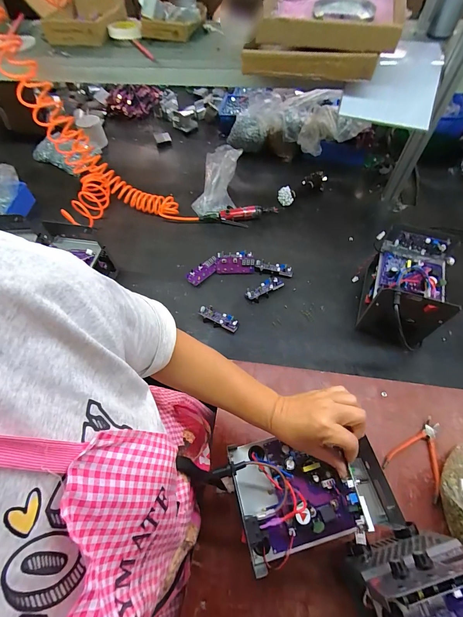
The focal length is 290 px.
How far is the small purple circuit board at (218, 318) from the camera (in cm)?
78.8
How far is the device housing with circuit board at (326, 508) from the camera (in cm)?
41.8
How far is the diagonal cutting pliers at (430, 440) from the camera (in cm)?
56.7
